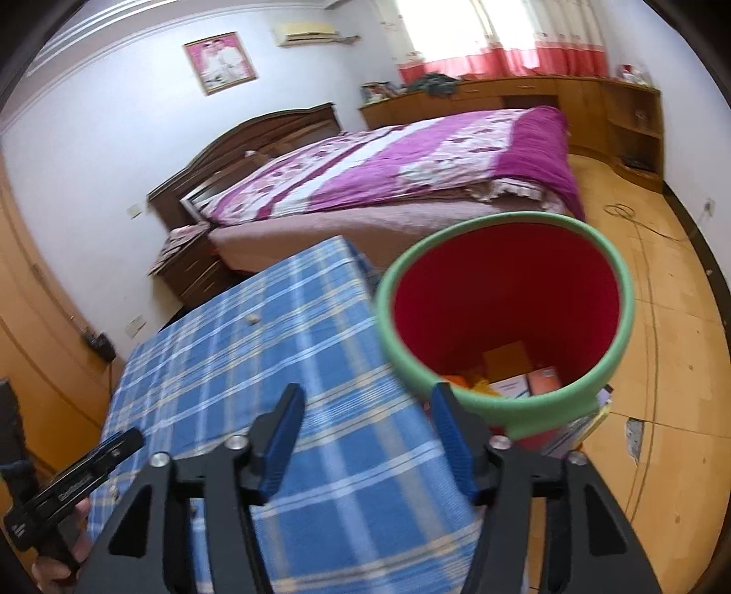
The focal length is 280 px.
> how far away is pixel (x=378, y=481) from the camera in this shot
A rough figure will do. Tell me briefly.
Roughly 17 cm.
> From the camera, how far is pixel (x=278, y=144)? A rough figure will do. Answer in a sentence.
I'd estimate 206 cm.
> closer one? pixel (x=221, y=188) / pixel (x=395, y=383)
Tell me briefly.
Should be pixel (x=395, y=383).
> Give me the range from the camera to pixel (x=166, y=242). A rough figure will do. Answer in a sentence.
It's about 156 cm away.
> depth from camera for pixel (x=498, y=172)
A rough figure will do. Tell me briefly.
Close to 53 cm.
